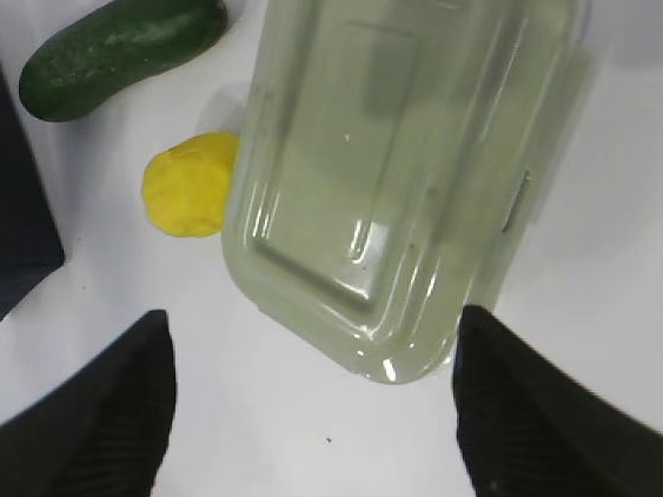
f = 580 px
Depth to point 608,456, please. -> Close to 7.1 cm.
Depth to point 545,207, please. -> Close to 20.1 cm.
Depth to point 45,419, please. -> Close to 7.8 cm.
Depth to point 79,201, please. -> Close to 38.2 cm.
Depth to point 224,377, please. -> Close to 31.3 cm.
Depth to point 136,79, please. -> Close to 30.1 cm.
